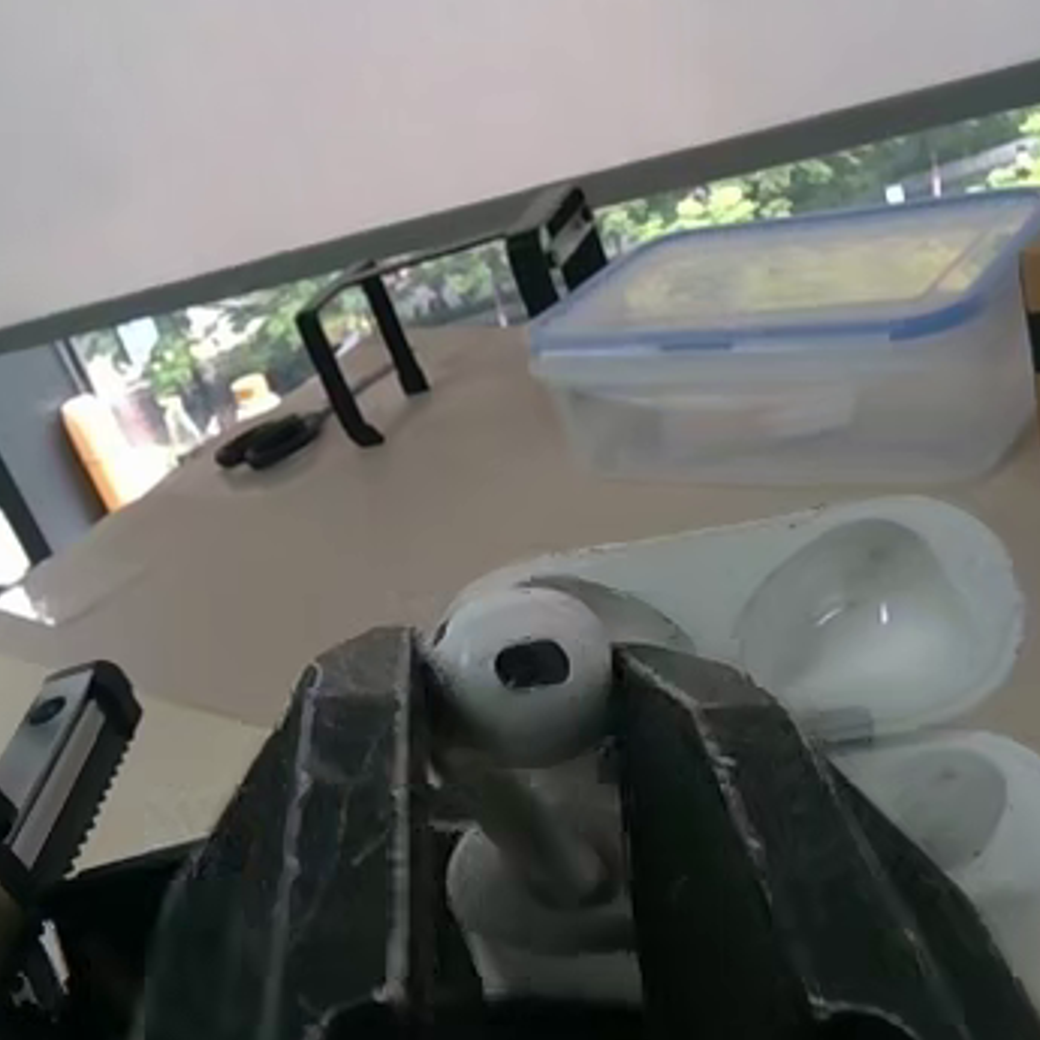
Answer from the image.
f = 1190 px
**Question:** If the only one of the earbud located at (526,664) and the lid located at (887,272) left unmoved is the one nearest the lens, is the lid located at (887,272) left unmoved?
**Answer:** No

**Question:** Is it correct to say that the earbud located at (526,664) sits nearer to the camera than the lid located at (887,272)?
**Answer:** Yes

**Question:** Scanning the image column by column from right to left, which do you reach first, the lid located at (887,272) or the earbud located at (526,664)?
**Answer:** The lid

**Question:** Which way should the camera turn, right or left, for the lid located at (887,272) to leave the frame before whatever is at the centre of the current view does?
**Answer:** Left

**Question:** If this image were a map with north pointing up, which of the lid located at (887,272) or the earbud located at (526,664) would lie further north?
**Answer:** The lid

